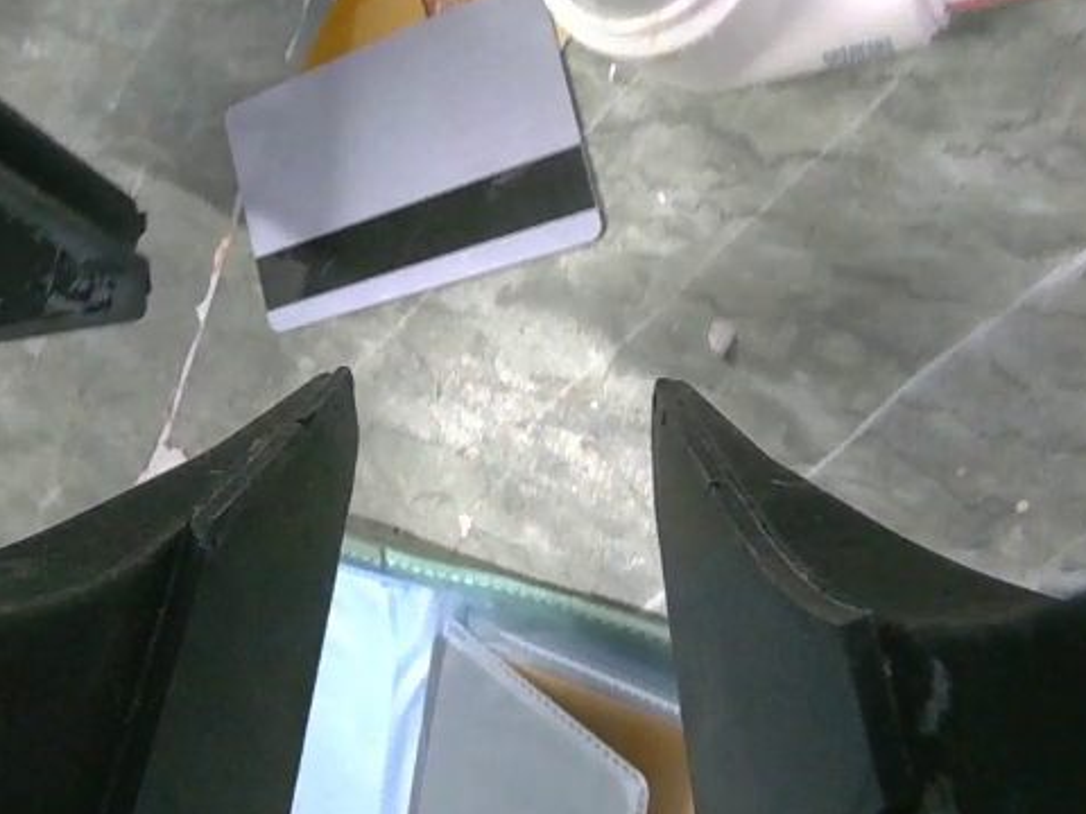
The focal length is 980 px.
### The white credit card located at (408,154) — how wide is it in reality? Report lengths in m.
My estimate is 0.054 m.

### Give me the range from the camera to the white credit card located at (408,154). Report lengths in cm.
About 20.8 cm.

